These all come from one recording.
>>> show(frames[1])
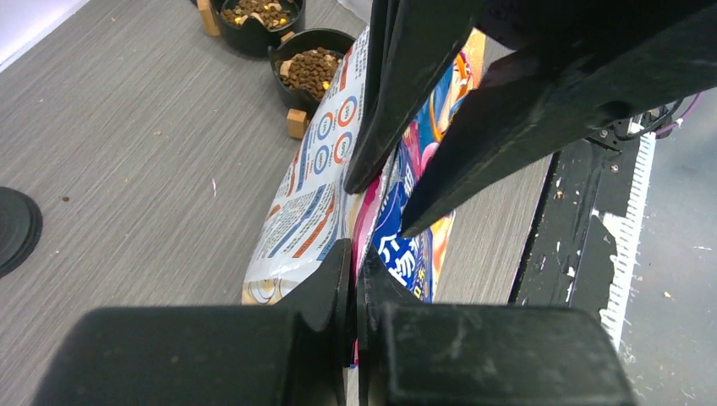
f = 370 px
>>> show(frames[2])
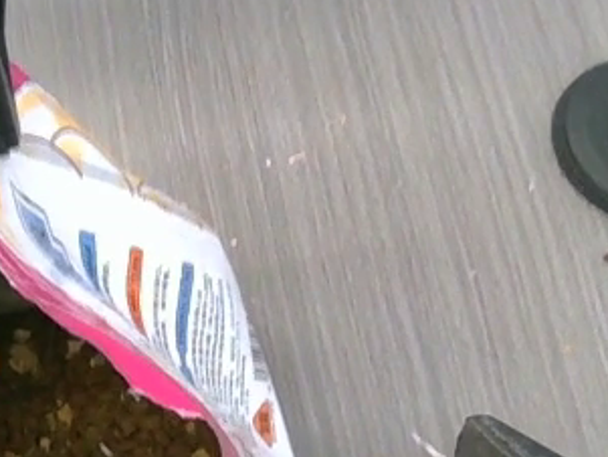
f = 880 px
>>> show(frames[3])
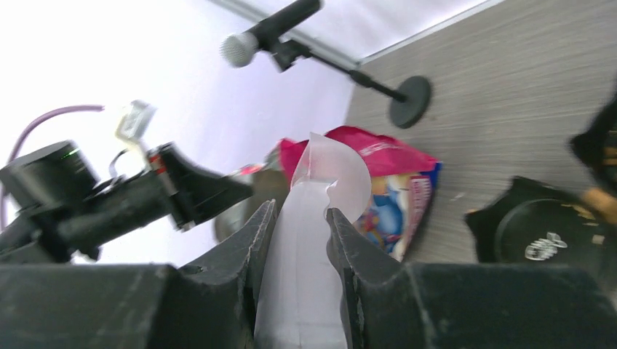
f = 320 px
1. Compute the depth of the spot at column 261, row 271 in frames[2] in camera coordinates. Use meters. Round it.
0.51 m.
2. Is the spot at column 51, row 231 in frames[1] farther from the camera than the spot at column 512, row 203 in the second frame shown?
No.
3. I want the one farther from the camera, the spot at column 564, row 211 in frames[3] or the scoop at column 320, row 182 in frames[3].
The spot at column 564, row 211 in frames[3].
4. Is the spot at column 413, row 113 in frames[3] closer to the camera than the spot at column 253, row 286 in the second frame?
No.
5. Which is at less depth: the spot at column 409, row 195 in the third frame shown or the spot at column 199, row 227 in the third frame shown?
The spot at column 409, row 195 in the third frame shown.
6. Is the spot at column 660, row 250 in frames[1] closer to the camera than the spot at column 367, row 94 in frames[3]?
Yes.
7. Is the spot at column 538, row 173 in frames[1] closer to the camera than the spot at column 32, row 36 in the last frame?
Yes.
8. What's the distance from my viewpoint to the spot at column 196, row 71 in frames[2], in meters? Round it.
0.55 m.
